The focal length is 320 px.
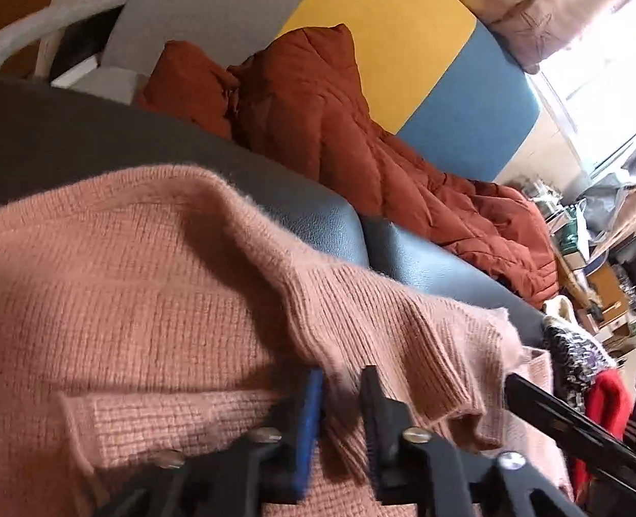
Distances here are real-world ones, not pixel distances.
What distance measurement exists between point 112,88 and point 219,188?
0.59 metres

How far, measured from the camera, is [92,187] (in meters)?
0.12

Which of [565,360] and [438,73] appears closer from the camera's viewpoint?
[565,360]

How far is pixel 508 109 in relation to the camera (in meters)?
0.71

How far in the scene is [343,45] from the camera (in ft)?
1.47

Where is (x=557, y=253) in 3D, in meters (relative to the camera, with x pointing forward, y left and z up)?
(0.988, -0.943, 0.046)

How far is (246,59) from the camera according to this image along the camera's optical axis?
56.1 cm

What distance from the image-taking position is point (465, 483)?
0.05 meters

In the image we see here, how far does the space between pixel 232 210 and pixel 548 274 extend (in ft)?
2.45

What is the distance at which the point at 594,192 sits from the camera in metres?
1.07

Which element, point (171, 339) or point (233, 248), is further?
point (233, 248)

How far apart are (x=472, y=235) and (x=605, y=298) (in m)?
1.95

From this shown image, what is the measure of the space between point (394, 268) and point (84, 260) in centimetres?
22.3

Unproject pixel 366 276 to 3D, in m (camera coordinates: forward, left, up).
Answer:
(0.164, -0.025, -0.009)

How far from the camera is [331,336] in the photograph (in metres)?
0.13

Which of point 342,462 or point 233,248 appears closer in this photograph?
point 342,462

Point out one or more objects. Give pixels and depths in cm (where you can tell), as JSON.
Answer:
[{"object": "black leather seat", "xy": [327, 226], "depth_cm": 23.8}, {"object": "pink knitted sweater", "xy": [107, 292], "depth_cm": 10.6}, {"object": "window", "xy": [618, 77]}]

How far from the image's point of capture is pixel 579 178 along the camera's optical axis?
1.15 m
